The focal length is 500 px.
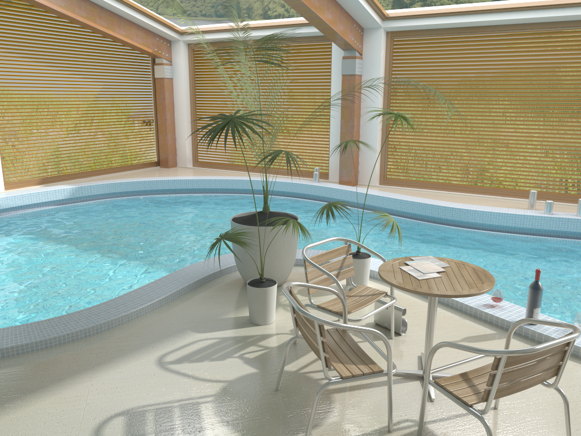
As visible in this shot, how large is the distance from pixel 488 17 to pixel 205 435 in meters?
8.39

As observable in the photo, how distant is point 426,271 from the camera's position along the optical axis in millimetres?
3158

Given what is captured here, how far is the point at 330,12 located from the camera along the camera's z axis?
8463 millimetres

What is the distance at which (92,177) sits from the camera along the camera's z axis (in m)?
11.1

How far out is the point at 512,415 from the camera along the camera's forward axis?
2920 millimetres

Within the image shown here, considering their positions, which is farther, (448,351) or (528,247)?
(528,247)

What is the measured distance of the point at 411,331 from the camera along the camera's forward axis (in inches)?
156

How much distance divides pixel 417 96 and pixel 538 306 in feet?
22.5

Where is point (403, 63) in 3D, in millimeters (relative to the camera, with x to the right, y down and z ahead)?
(2235, -3053, 9937)

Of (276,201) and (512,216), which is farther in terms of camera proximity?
(276,201)

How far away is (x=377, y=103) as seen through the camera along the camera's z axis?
9883 millimetres

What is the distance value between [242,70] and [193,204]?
239 inches

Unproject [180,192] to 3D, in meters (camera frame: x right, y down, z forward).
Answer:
(-2.34, -0.54, 10.73)

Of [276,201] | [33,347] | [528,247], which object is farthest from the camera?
[276,201]

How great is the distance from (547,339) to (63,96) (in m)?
16.2

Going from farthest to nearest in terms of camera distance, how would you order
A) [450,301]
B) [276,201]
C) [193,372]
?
[276,201] > [450,301] > [193,372]

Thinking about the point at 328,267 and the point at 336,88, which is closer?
the point at 328,267

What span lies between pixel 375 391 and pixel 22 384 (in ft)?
7.33

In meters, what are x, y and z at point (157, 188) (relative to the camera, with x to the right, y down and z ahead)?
(-2.78, -0.61, 10.50)

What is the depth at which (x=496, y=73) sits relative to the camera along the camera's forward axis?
916 centimetres

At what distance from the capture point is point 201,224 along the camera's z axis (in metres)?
8.21

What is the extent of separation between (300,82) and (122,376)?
8.91m

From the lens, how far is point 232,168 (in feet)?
40.3
